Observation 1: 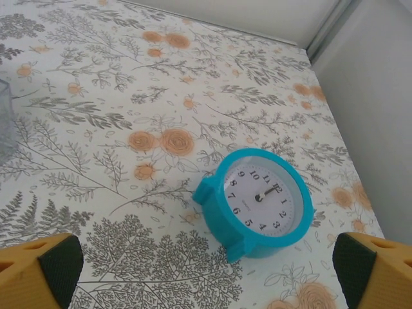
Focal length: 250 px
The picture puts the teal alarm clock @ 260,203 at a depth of 25.6 cm.
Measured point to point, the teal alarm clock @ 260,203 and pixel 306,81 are 29.9 cm apart.
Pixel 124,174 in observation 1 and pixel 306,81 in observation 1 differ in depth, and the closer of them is pixel 124,174 in observation 1.
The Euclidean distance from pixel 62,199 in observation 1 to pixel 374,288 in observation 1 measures 23.8 cm.
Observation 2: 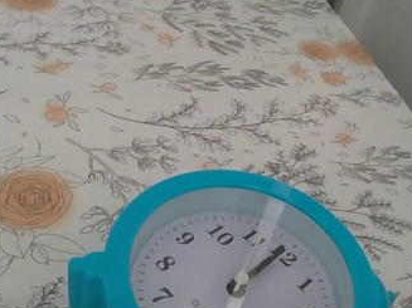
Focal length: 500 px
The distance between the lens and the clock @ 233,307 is 18.5 cm.
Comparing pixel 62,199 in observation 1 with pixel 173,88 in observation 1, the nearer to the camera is pixel 62,199 in observation 1.
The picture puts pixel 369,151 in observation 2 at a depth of 31.8 cm.
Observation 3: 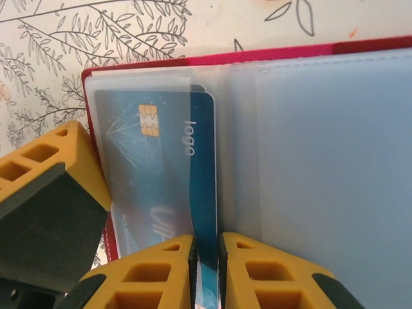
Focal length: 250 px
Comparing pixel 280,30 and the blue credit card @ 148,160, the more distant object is the blue credit card @ 148,160.
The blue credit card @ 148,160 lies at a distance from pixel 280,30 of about 6.4 cm.
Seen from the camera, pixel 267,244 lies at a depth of 8.7 cm.
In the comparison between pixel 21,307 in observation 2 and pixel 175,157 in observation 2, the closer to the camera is pixel 21,307 in observation 2.
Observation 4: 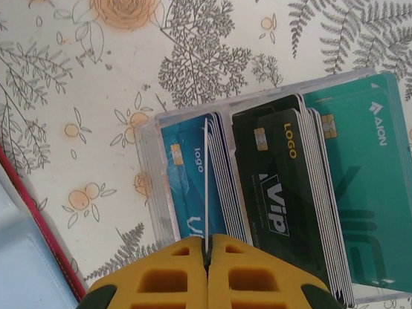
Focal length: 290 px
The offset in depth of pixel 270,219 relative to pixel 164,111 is -3.4 cm.
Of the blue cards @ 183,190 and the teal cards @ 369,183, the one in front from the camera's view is the teal cards.
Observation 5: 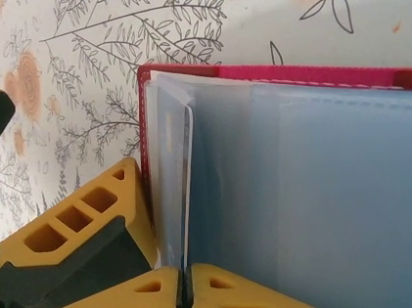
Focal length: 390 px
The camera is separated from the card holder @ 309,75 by 9.1 cm.
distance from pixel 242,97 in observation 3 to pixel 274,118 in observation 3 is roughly 1.1 cm
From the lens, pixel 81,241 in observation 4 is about 18.2 cm away.
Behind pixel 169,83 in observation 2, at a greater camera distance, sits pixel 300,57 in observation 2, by 5.9 cm.
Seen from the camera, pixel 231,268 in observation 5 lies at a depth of 11.6 cm.
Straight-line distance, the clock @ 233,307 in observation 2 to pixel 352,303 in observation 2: 4.5 cm.
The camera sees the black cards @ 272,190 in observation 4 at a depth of 14.3 cm.
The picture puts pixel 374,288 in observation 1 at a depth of 7.4 cm.
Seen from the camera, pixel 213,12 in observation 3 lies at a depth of 8.0 cm.
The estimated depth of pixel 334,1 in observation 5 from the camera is 9.0 cm.
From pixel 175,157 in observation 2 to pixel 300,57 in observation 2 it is 16.4 cm.
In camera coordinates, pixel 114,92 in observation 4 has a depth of 18.1 cm.
